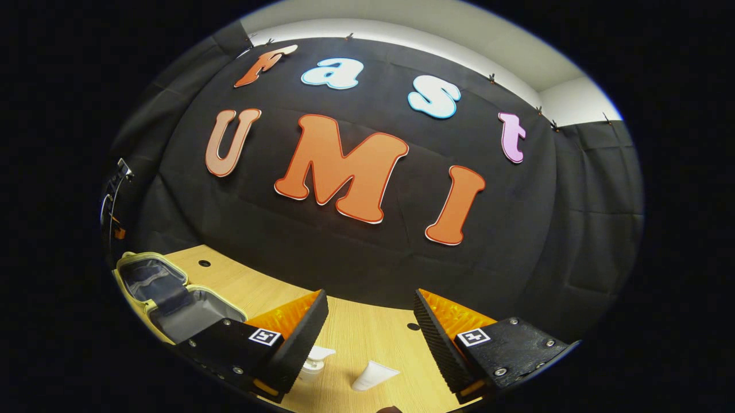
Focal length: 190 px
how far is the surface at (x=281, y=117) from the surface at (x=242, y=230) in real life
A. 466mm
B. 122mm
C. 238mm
A
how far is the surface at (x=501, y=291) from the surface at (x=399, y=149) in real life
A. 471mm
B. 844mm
B
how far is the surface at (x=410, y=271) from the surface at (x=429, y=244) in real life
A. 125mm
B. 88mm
A
